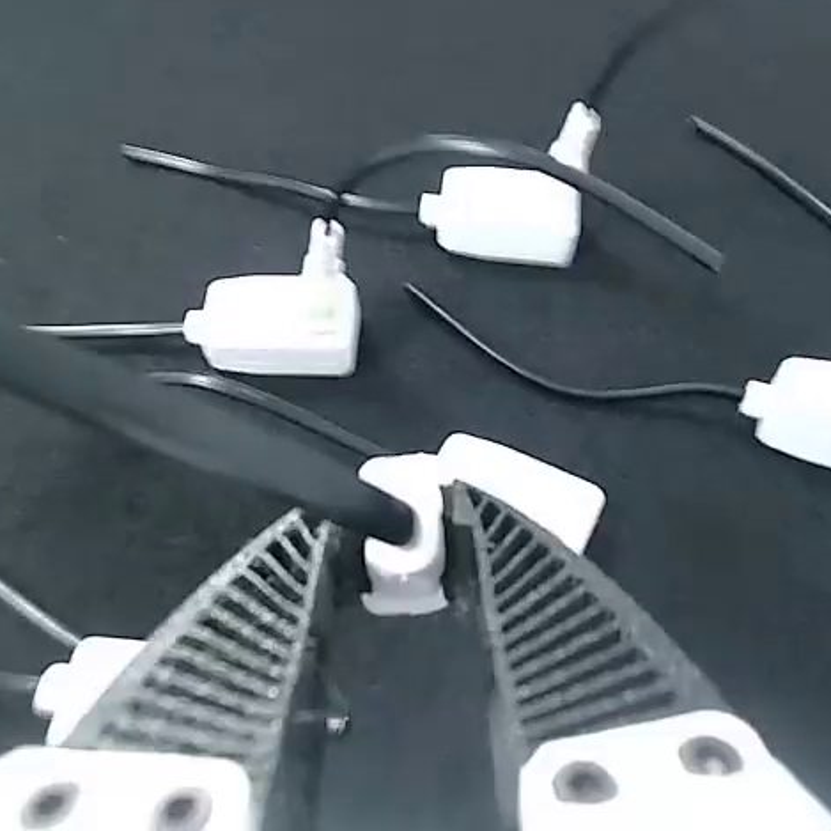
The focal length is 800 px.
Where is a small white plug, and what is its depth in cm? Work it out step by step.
Pixel: (259, 325)
Endpoints: (207, 295), (359, 299)
Apparent size = √((359 - 207)² + (299 - 295)²) = 152 px
True size ≈ 5.1 cm
Distance = focal length × true size / apparent size = 800 × 5.1 / 152 = 26.8 cm
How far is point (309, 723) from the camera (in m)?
0.093
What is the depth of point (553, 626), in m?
0.096
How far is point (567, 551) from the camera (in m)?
0.109
